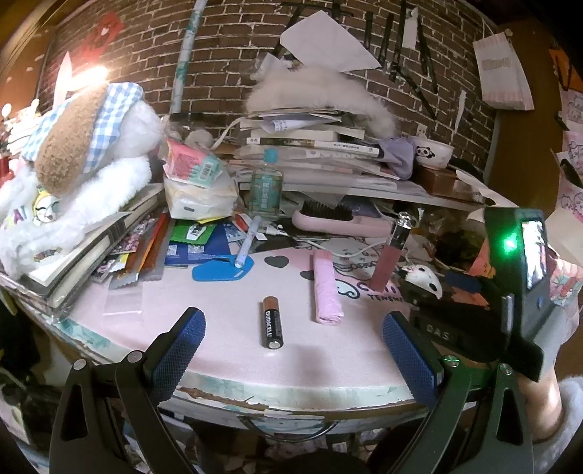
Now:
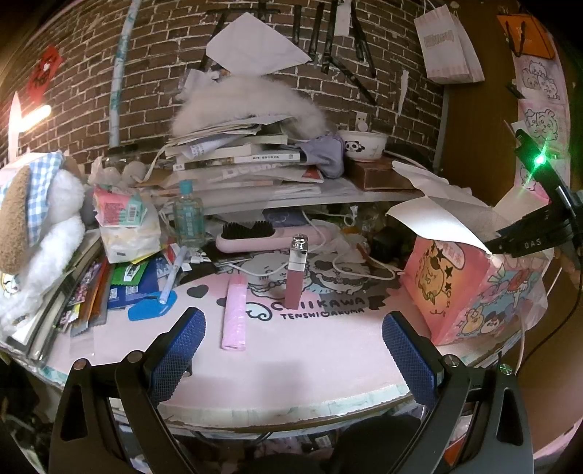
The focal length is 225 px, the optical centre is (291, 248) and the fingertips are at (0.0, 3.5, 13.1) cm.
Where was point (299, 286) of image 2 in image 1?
[391, 267]
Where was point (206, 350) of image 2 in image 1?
[297, 322]
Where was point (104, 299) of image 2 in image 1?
[160, 253]
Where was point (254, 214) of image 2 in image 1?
[330, 198]
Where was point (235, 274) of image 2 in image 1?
[316, 250]
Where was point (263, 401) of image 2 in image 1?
[364, 380]
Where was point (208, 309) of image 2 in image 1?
[291, 280]
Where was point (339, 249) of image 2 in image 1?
[408, 245]
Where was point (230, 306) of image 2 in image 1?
[320, 278]
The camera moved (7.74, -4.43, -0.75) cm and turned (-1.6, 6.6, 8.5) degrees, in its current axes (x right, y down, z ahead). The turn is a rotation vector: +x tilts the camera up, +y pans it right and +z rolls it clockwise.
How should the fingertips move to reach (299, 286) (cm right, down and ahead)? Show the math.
Match in image 1: (391, 267)
Lens distortion: too large to triangulate
Estimated depth ≈ 24.8 cm
Right of the camera = (x - centre x) * depth / focal length = (299 - 291) * 24.8 / 225 = 0.9 cm
Down from the camera = (y - centre y) * depth / focal length = (286 - 248) * 24.8 / 225 = 4.2 cm
From the fingertips = (right, down, depth) - fingertips = (0.9, 4.2, 24.8) - (0.0, 3.5, 13.1) = (0.9, 0.7, 11.7) cm
Between the fingers? no
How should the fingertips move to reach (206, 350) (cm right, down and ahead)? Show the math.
Match in image 1: (297, 322)
Lens distortion: too large to triangulate
Estimated depth ≈ 20.0 cm
Right of the camera ≈ -8.7 cm
Down from the camera ≈ 10.4 cm
From the fingertips = (right, down, depth) - fingertips = (-8.7, 10.4, 20.0) - (0.0, 3.5, 13.1) = (-8.7, 6.9, 6.9) cm
Between the fingers? no
